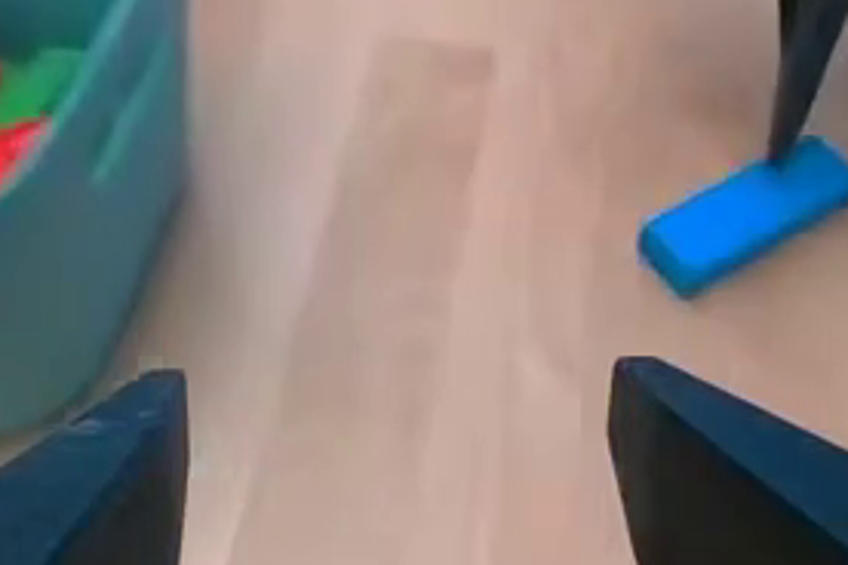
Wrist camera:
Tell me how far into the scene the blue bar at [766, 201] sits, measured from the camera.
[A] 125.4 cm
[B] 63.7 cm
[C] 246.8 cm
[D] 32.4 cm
D
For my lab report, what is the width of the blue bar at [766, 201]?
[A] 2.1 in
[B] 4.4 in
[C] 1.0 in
C
